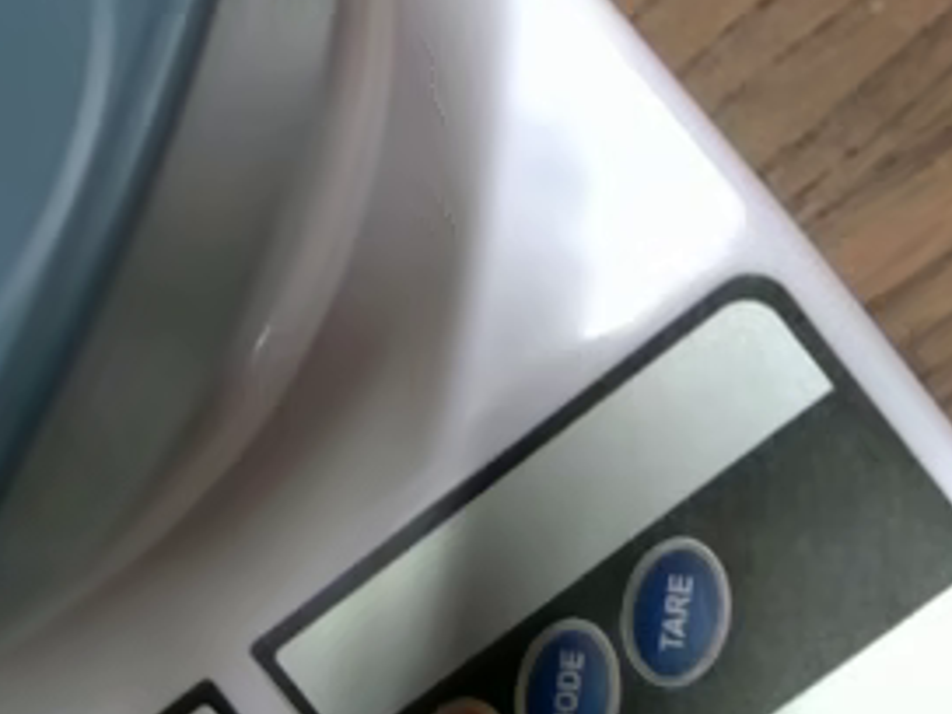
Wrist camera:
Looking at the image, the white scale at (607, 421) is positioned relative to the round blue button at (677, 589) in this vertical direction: up.
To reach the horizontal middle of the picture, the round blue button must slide left.
